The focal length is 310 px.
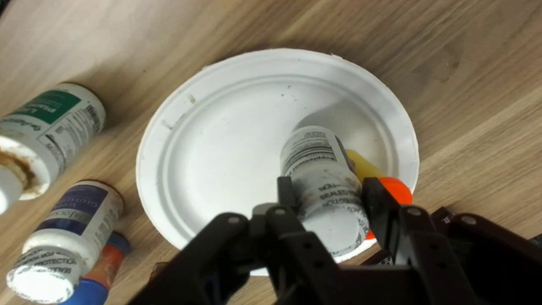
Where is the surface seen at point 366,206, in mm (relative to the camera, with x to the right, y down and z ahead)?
(48, 27, 159)

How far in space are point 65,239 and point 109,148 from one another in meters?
0.071

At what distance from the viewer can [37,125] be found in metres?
0.167

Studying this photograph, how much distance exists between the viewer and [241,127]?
0.233m

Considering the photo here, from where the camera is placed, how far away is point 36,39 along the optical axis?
19.8 centimetres

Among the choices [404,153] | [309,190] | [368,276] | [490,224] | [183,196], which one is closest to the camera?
[368,276]

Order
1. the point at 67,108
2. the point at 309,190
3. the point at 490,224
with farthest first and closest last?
the point at 67,108 > the point at 309,190 > the point at 490,224

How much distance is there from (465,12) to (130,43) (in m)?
0.217

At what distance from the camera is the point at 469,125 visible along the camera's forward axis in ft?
0.808

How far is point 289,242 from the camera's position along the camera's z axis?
98 millimetres

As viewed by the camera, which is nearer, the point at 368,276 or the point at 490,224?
the point at 368,276

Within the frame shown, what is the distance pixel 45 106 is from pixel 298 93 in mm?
156

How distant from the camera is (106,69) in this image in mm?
210

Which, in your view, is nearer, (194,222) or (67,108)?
(67,108)

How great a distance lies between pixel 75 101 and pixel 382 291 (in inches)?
8.10

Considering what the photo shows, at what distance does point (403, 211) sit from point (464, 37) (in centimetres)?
15.2

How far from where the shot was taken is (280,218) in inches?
4.73

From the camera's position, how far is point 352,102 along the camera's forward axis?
0.218 metres

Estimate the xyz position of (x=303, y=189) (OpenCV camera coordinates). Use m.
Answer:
(0.015, 0.018, 0.153)

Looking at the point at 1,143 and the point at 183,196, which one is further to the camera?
the point at 183,196

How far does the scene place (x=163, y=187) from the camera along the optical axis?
0.243m

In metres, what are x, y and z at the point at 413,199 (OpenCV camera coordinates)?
(0.130, 0.042, 0.286)

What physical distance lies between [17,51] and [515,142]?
374mm
